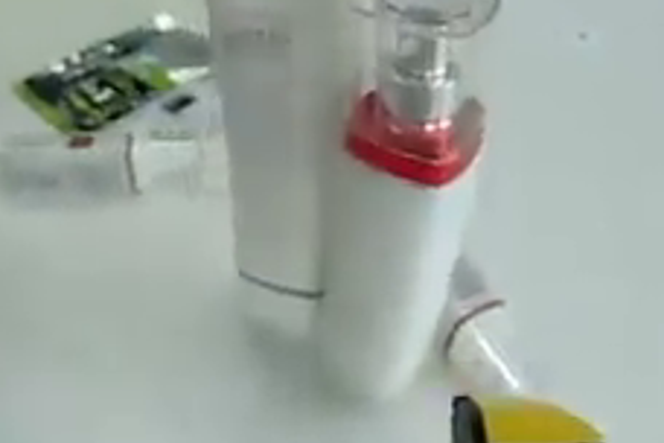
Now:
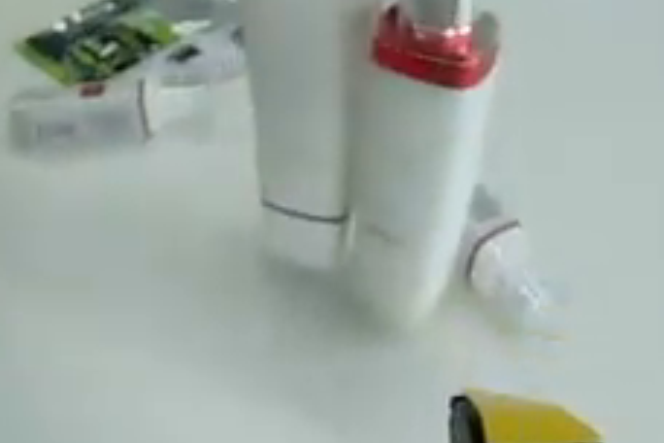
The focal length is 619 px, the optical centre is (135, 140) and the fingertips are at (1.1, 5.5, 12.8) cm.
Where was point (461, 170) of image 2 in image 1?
[437, 261]
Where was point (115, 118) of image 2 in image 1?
[101, 172]
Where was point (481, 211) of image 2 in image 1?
[463, 287]
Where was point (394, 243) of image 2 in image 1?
[368, 323]
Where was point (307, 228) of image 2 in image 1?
[285, 301]
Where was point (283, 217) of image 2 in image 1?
[262, 289]
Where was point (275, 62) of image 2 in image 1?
[251, 141]
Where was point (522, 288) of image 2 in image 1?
[501, 369]
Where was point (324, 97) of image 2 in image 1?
[301, 176]
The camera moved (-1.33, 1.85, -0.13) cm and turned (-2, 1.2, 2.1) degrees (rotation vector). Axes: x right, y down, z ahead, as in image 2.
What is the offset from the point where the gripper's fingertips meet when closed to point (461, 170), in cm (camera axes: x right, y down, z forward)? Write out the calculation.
Match in image 1: (437, 261)
Lens distortion: too large to triangulate
Depth by eye ≈ 18.3 cm
Right of the camera ≈ 10.7 cm
Down from the camera ≈ 1.0 cm
From the fingertips = (right, down, depth) − fingertips = (10.7, 1.0, 18.3) − (1.1, 5.5, 12.8) = (9.6, -4.5, 5.5) cm
Would closing now pinch that exact spot? no
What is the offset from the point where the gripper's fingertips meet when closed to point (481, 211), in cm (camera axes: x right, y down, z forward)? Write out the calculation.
Match in image 1: (463, 287)
Lens distortion: too large to triangulate
Depth by eye ≈ 24.0 cm
Right of the camera ≈ 15.2 cm
Down from the camera ≈ 3.1 cm
From the fingertips = (right, down, depth) − fingertips = (15.2, 3.1, 24.0) − (1.1, 5.5, 12.8) = (14.1, -2.4, 11.2) cm
Would closing now pinch that exact spot? no
